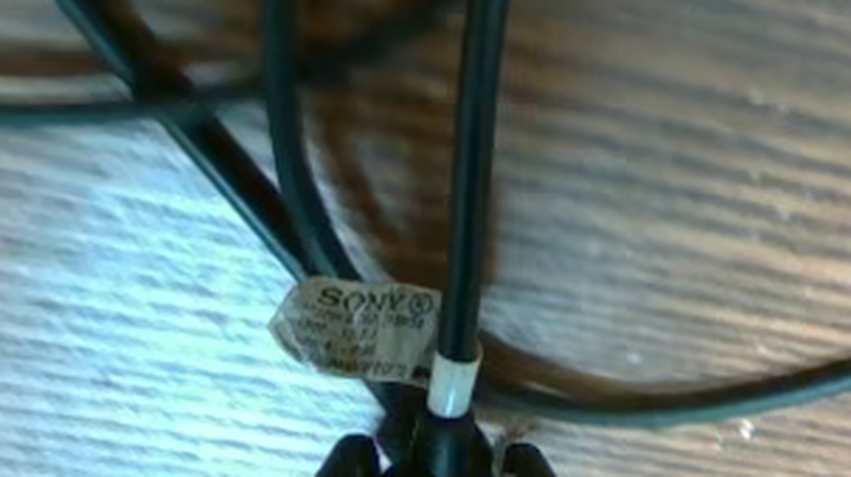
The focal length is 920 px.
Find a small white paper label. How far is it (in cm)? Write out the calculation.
Position in the image: (358, 326)
Edges: (270, 320), (432, 337)
Size in pixels = sqrt((432 - 270)^2 + (337 - 320)^2) = 163 px
Real size ≈ 1.8 cm
Depth = focal length * real size / size in pixels = 920 * 1.8 / 163 = 10.2 cm
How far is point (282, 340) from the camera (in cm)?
10.4
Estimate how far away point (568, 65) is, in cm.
9.8
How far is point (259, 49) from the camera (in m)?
0.09
